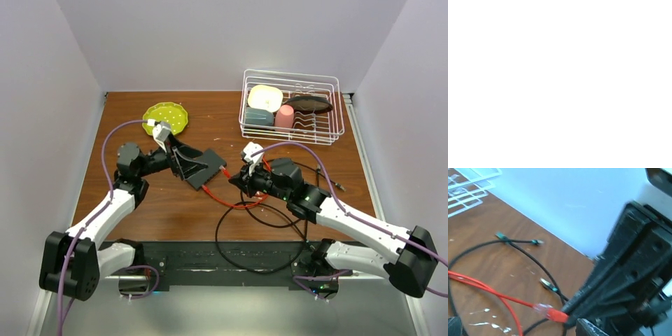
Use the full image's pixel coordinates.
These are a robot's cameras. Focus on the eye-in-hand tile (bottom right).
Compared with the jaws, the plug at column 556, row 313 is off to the right.
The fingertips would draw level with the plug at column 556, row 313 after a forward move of 46 mm.
